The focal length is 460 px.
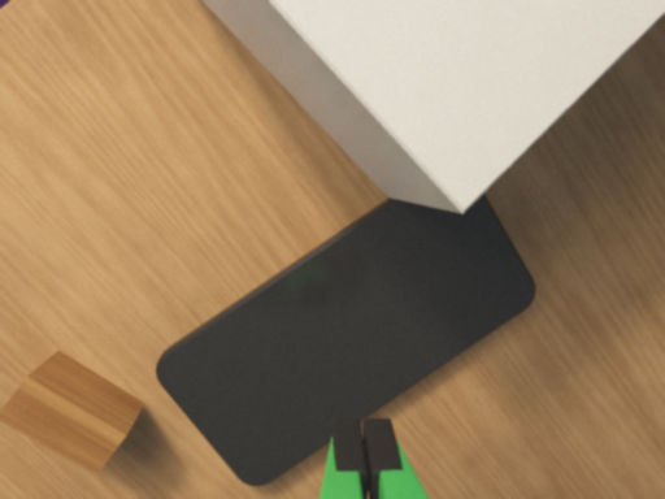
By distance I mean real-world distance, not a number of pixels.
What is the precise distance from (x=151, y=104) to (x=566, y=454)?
0.237 m

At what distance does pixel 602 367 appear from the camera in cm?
21.2

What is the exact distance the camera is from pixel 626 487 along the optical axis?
0.225 m

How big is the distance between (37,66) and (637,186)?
9.56 inches

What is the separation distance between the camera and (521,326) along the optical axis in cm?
20.4

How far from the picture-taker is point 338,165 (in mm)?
183

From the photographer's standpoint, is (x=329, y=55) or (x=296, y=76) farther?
(x=296, y=76)

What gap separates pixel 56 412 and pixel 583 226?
0.721ft

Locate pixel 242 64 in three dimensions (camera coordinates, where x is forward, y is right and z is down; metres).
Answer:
(0.173, -0.034, -0.069)

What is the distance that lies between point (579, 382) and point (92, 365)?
21.2 centimetres

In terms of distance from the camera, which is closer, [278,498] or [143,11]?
[143,11]

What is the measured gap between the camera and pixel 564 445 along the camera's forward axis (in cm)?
21.7

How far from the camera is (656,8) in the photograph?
0.108 meters

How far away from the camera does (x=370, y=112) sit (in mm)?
105

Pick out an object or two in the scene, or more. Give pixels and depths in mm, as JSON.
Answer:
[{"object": "phone", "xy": [344, 332], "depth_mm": 186}, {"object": "block", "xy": [72, 411], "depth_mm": 163}]

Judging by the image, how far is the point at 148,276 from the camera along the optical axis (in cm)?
18.2

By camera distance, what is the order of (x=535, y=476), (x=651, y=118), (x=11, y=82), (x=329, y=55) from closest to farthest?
(x=329, y=55) → (x=11, y=82) → (x=651, y=118) → (x=535, y=476)

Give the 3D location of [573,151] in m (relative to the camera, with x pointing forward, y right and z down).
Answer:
(0.194, 0.101, -0.041)
